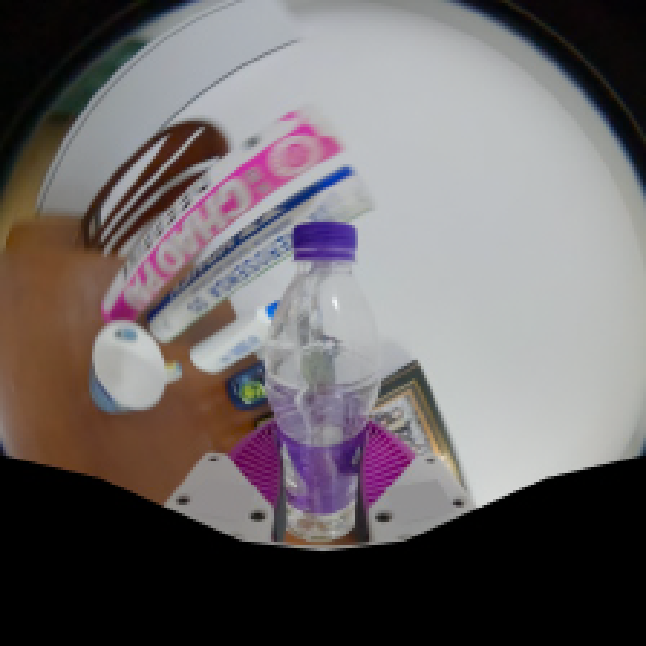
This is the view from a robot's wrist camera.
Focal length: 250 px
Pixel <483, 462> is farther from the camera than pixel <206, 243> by 11.9 in.
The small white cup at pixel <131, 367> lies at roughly 8.8 in from the camera.
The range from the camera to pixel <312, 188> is 10.5 in.
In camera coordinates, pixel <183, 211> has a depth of 8.0 in.
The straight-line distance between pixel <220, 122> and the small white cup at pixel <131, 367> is 30.1 in.
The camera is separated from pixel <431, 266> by 20.5 in.
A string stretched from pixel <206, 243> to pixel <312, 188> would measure 5.4 in.
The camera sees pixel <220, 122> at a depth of 21.6 in.
